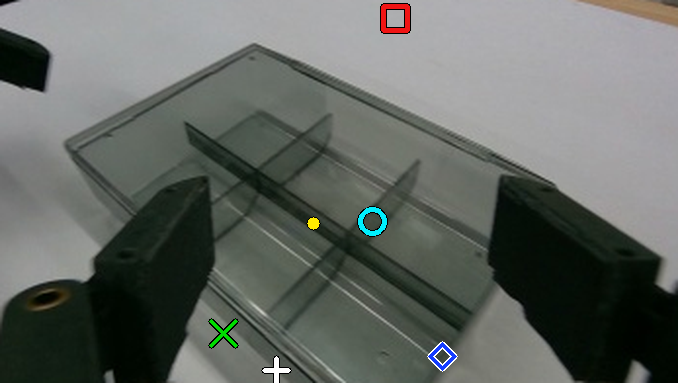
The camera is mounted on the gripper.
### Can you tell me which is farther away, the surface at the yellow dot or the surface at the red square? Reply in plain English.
Probably the surface at the red square.

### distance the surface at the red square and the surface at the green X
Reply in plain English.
Approximately 30 centimeters.

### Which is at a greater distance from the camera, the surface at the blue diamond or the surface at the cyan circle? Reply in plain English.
That would be the surface at the cyan circle.

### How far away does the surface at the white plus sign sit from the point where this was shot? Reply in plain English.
17 centimeters.

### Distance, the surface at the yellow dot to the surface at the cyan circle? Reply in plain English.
Around 3 centimeters, point to point.

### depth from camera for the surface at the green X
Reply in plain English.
18 centimeters.

